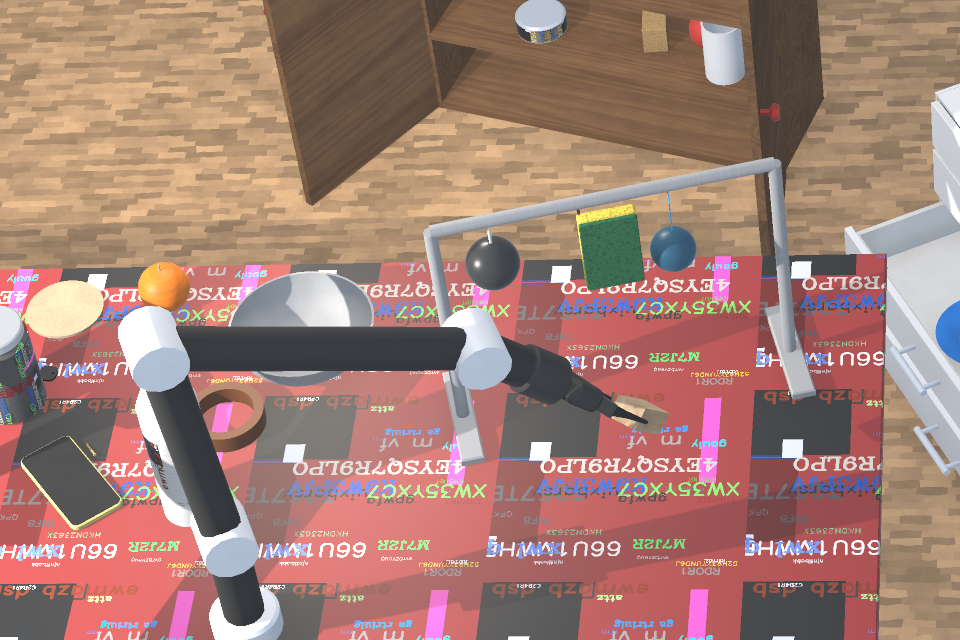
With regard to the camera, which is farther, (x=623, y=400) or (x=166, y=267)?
(x=166, y=267)

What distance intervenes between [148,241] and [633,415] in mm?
1845

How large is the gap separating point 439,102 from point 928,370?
3.987ft

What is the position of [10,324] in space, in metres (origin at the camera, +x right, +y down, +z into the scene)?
(-0.597, 0.006, 4.385)

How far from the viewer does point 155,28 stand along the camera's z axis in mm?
6127

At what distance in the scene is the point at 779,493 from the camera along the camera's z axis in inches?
165.81

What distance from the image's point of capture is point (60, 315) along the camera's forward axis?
4.58 meters

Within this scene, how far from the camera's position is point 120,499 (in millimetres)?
4328

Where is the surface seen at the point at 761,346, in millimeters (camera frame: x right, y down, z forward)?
(358, 34, 4391)

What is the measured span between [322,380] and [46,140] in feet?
5.56

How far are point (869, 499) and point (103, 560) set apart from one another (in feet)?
3.10

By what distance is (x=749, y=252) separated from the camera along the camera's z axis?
5.54 meters

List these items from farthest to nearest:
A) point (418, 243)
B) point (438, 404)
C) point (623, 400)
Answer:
point (418, 243), point (438, 404), point (623, 400)

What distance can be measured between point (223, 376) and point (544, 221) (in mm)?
1282

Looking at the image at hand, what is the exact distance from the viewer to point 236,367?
3.84 m

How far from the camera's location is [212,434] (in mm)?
4366

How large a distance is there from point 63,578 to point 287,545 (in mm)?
280

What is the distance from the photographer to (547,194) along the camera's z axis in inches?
224.32

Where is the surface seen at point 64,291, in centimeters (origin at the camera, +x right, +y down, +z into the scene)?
(-55.6, -3.8, 461.5)

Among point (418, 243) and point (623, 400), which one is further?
point (418, 243)

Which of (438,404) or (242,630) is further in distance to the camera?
(438,404)

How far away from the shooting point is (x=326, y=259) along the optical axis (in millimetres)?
5652

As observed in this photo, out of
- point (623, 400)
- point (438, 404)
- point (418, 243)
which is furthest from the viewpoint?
point (418, 243)
